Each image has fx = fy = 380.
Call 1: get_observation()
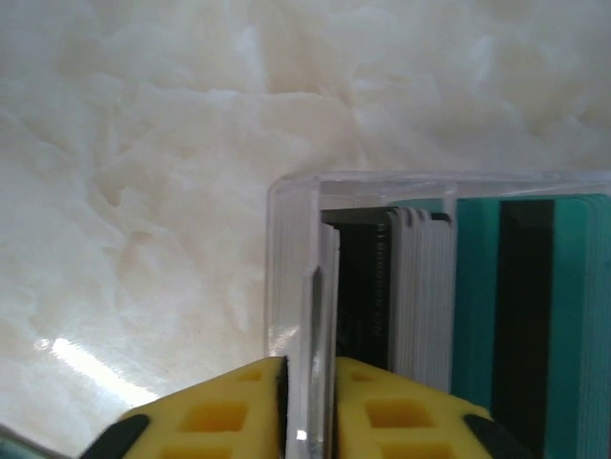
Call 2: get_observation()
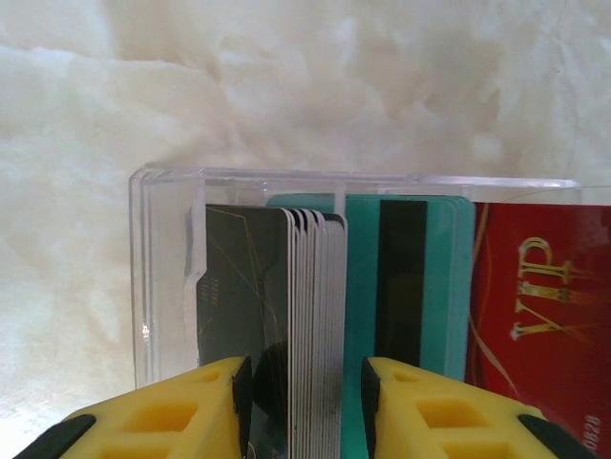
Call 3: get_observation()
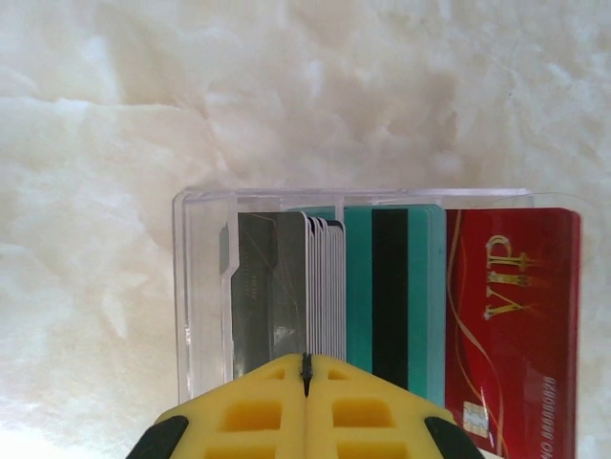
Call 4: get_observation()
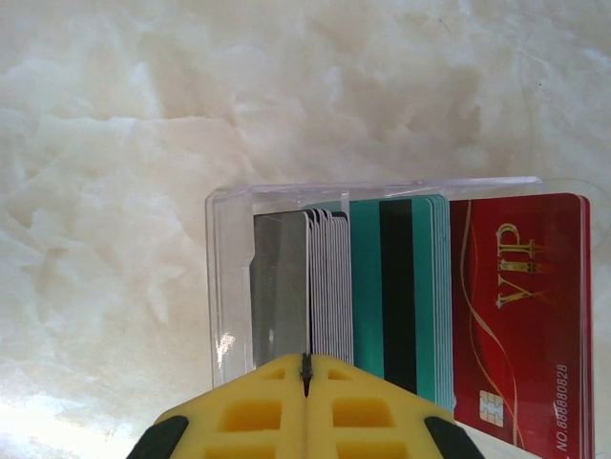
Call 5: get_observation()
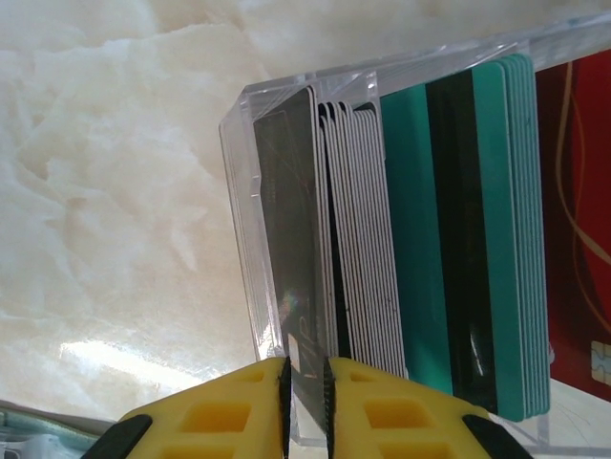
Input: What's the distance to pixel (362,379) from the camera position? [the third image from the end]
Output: 8 cm
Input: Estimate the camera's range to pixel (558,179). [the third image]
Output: 22 cm
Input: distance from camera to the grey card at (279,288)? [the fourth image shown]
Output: 13 cm
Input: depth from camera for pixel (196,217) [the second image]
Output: 13 cm
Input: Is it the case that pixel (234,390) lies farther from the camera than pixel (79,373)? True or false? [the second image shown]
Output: False
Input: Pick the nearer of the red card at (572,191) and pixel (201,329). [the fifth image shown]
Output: The red card at (572,191)
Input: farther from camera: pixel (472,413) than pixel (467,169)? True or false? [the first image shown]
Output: False
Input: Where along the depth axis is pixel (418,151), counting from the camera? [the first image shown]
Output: 14 cm
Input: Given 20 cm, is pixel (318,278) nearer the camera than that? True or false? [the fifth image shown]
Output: True
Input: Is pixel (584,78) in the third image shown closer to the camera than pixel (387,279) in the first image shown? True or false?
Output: False
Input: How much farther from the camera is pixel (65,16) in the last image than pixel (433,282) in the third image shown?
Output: 2 cm
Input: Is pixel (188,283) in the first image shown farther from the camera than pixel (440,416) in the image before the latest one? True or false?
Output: True
